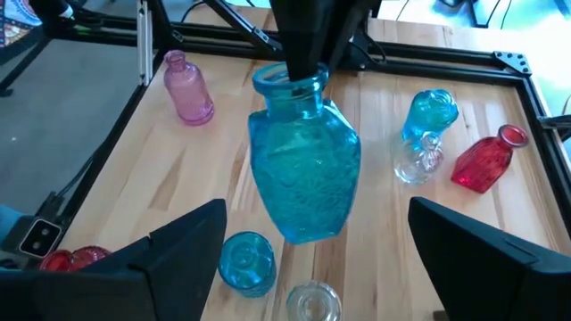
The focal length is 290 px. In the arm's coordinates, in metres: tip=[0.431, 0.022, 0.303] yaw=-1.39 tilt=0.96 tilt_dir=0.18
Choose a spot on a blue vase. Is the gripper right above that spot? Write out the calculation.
Blue vase: pixel (304, 138)
Spot straight below the gripper: (302, 300)
Gap right in the image ~ -0.005 m
Gap up in the image ~ 0.053 m
Image right, in the arm's axes = (cos(yaw), sin(yaw)) = (cos(-1.39), sin(-1.39)) = (0.180, -0.984)
Image up, in the arm's axes = (-sin(yaw), cos(yaw)) = (0.984, 0.180)
Move = gap right * image right + gap up * image up = -0.005 * (0.180, -0.984) + 0.053 * (0.984, 0.180) = (0.051, 0.014) m
New position = tip + move = (0.431, 0.022) + (0.051, 0.014) = (0.482, 0.036) m
Length of the move = sqrt(0.051**2 + 0.014**2) = 0.053 m
Lined up (within 0.02 m)? 0.053 >= 0.02, so no
